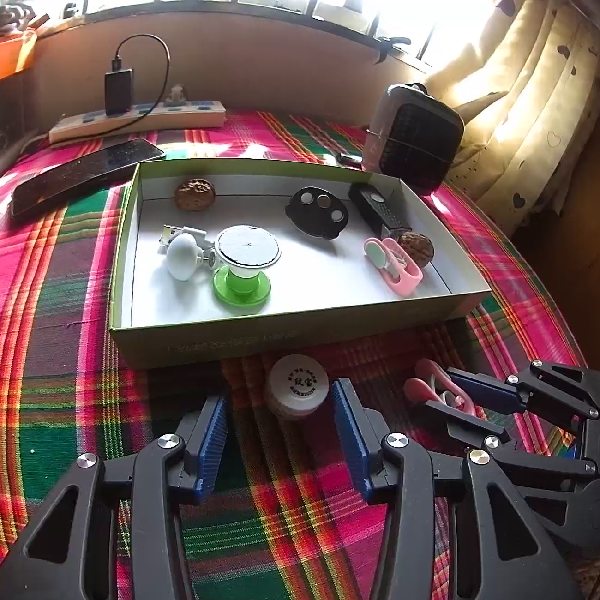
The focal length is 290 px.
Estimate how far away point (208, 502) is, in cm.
9.8
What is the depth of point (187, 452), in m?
0.07
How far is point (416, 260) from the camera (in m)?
0.20
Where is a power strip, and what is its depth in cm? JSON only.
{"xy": [177, 118], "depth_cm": 29.7}
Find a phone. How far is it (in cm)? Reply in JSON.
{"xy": [83, 173], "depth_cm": 19.3}
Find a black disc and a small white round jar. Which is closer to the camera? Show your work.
Black disc: at (318, 213), depth ≈ 20.3 cm
Small white round jar: at (297, 386), depth ≈ 11.8 cm
Compare the depths: 11.8 < 20.3
Closer: small white round jar
